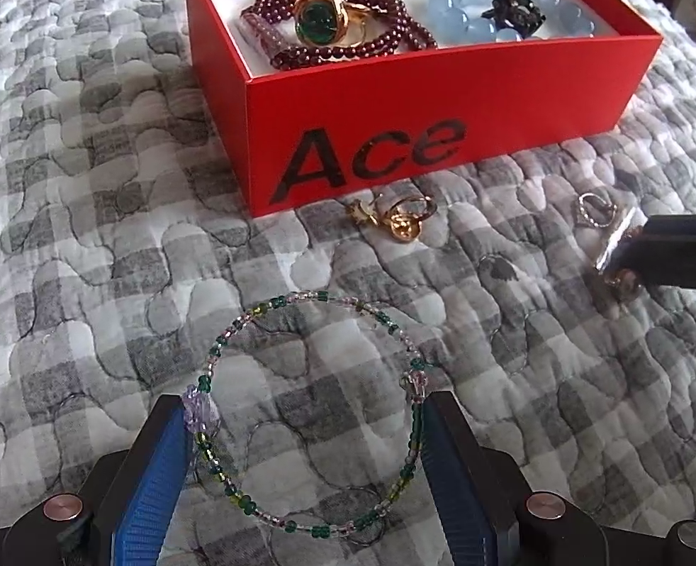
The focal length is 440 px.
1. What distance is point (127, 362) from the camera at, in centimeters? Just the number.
13.9
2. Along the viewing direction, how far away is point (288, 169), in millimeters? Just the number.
161
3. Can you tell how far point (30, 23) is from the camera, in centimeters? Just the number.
22.6
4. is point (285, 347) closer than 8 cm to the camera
No.
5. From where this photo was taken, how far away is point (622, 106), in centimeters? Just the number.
20.9
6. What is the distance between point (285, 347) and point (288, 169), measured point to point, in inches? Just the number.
2.2
